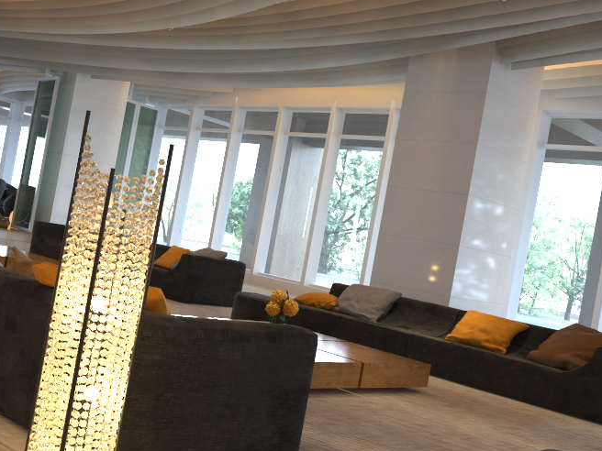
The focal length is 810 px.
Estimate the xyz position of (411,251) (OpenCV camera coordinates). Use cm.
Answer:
(139, 33, 1018)

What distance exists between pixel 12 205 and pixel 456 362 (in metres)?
15.8

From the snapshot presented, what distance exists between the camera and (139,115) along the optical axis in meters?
18.2

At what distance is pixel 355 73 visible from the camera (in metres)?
12.3

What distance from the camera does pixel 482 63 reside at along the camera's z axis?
985 centimetres

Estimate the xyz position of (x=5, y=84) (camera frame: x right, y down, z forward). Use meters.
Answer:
(-7.63, -3.64, 21.22)

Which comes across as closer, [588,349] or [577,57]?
[588,349]

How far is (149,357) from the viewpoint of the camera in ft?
9.28

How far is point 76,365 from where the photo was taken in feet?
6.91

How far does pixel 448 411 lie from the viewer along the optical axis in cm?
539

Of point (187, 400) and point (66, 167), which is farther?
point (66, 167)

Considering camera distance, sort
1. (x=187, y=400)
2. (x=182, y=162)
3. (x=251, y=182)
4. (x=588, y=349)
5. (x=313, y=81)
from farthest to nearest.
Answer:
(x=182, y=162) → (x=251, y=182) → (x=313, y=81) → (x=588, y=349) → (x=187, y=400)

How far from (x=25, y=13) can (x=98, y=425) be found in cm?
1195

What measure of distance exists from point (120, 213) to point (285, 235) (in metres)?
13.4

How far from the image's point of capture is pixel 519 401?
253 inches

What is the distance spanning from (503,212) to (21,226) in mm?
10506

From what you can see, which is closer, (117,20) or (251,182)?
(117,20)

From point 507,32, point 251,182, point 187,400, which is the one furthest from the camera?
point 251,182

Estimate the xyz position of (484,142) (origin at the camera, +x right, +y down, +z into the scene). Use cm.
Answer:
(222, -100, 984)

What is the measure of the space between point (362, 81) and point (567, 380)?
23.2ft

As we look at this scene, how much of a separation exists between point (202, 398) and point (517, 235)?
9.60m

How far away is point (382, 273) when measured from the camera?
34.3ft

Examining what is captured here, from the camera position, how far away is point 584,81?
36.6 feet
